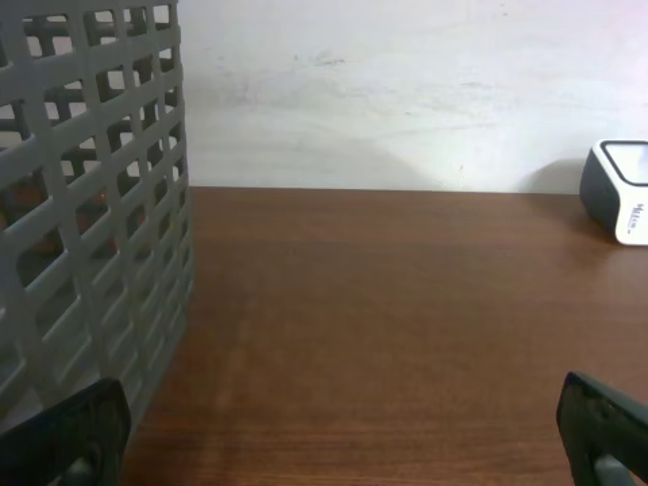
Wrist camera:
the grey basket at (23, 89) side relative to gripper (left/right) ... left
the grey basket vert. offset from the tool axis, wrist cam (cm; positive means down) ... -5.5
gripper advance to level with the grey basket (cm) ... 7.7
